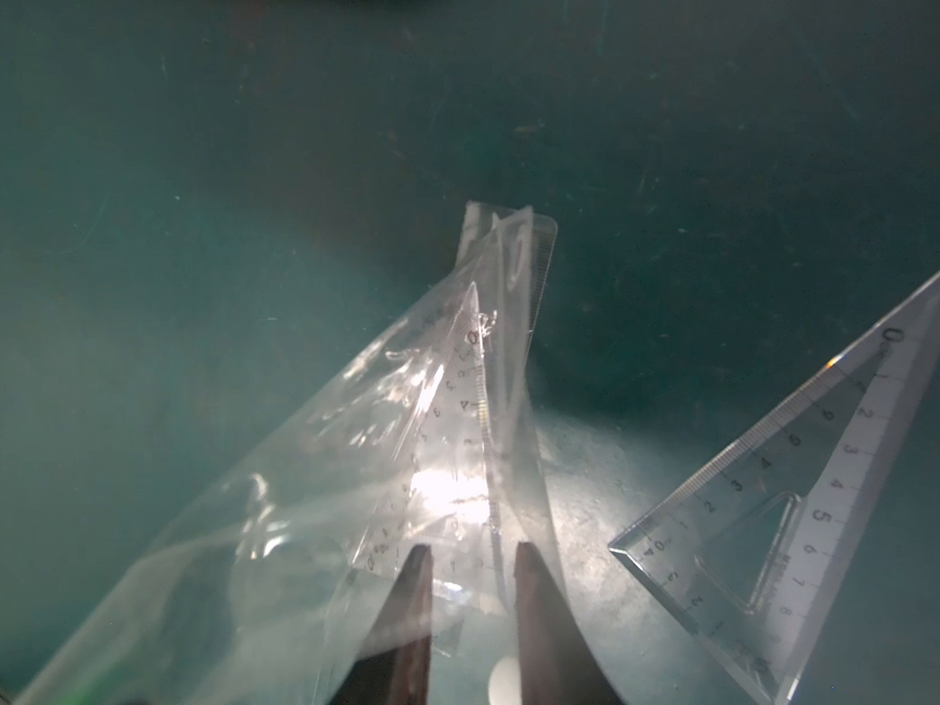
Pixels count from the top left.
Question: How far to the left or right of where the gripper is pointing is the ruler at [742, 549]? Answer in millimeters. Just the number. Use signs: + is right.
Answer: 86

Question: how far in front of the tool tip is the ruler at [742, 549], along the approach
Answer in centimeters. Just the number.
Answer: 2.1

